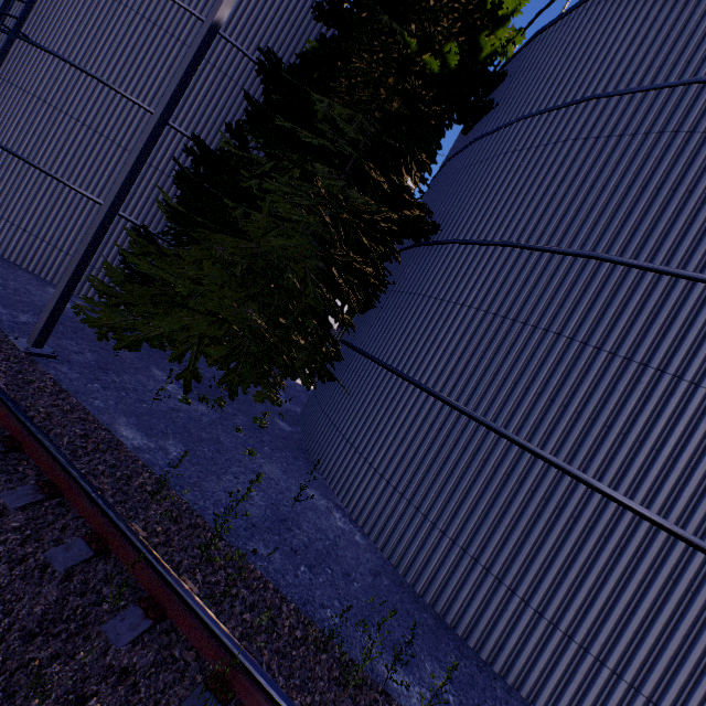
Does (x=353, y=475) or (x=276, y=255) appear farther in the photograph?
(x=276, y=255)

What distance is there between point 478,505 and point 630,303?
3682 millimetres

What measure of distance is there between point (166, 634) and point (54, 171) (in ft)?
42.5

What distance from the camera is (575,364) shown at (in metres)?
5.21

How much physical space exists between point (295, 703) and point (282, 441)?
6062 millimetres

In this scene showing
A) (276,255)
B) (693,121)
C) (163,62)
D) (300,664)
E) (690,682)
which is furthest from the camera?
(163,62)

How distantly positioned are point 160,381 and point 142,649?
622 centimetres

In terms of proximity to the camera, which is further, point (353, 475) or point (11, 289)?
point (11, 289)

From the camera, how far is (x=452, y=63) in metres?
7.55

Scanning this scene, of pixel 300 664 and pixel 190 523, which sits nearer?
pixel 300 664

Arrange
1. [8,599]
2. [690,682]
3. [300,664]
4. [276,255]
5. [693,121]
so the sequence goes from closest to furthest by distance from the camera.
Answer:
[8,599] → [300,664] → [690,682] → [693,121] → [276,255]

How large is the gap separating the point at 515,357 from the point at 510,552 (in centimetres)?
286

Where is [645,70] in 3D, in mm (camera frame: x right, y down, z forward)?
(5023, -4853, 6055)

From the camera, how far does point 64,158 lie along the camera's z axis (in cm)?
1034

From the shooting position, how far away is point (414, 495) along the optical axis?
6008mm

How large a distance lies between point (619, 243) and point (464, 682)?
20.7 ft

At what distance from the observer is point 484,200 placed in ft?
24.8

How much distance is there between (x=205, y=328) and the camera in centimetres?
871

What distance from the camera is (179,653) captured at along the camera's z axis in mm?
2629

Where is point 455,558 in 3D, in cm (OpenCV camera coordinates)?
(154, 310, 531)

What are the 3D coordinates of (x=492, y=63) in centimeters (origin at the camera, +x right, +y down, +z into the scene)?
(337, -700, 853)

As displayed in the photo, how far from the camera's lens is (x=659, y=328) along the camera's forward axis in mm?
4805

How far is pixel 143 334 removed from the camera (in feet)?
25.5
